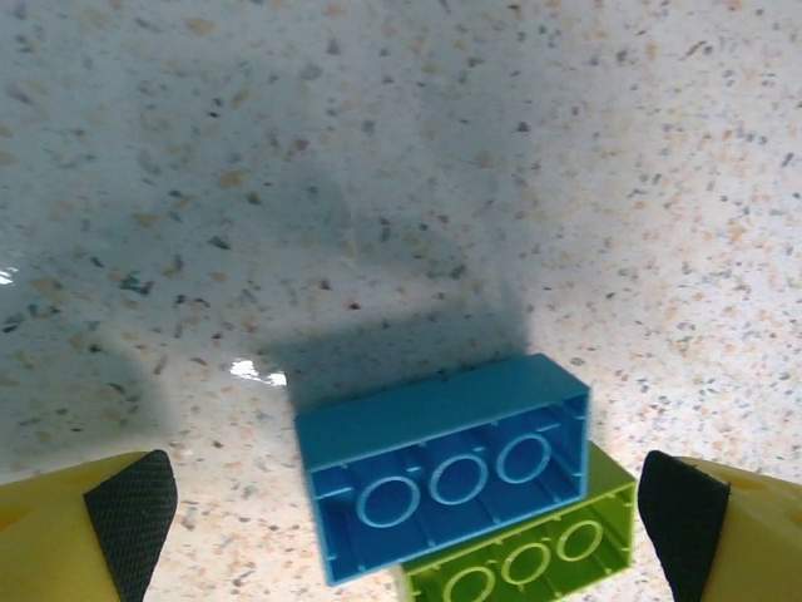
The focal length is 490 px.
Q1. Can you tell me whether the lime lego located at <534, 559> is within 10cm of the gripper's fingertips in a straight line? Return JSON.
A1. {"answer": true}

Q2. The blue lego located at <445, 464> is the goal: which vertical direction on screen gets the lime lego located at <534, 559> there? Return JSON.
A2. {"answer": "up"}

